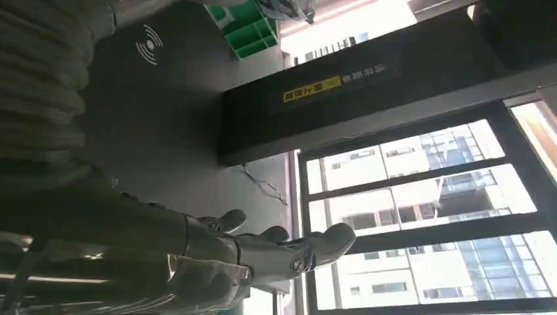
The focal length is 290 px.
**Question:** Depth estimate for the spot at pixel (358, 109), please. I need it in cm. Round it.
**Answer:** 39 centimetres

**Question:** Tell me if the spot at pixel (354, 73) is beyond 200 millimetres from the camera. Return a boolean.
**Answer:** true

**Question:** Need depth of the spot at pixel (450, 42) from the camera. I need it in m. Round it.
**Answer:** 0.38 metres

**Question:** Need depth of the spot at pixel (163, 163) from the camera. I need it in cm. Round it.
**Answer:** 35 centimetres

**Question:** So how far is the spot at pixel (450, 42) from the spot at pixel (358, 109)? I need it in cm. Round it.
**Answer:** 15 centimetres

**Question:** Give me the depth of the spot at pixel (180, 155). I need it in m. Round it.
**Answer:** 0.39 metres

